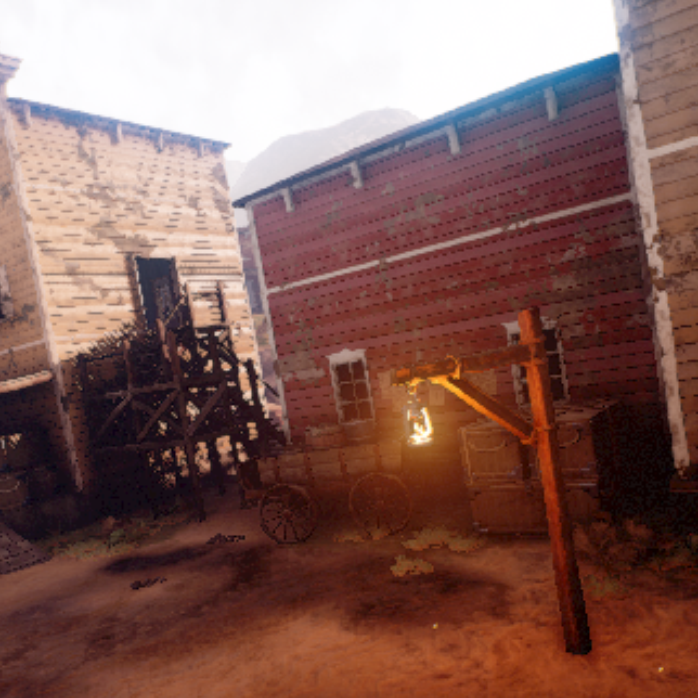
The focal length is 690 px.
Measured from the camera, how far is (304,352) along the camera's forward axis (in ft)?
51.1

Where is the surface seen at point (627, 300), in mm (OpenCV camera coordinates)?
(4515, -737, 11896)

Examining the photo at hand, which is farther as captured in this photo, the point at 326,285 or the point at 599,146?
the point at 326,285

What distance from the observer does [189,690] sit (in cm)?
708

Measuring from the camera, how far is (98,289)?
62.4 ft

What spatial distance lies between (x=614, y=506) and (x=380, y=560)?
12.2 feet

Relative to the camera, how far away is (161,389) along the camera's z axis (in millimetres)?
16205

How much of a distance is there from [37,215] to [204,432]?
7.11m

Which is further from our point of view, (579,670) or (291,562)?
(291,562)

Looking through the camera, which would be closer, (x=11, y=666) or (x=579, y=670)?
(x=579, y=670)

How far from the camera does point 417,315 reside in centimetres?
1398

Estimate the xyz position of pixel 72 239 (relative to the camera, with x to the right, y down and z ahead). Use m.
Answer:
(-7.55, -2.91, 18.61)

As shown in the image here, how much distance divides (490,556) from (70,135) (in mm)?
15953

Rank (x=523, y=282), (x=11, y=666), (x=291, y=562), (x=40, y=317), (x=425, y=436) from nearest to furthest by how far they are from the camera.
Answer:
1. (x=425, y=436)
2. (x=11, y=666)
3. (x=291, y=562)
4. (x=523, y=282)
5. (x=40, y=317)

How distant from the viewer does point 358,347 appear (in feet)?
48.5

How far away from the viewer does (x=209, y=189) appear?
23459 mm

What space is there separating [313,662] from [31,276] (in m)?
14.0

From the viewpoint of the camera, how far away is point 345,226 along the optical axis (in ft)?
48.3

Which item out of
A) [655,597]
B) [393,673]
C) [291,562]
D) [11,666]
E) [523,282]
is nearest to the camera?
[393,673]

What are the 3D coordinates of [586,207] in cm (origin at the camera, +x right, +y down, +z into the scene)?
(389, -230, 1215)

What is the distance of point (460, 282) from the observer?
1344 cm

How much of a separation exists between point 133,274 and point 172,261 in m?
1.69

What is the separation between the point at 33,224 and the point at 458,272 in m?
11.2
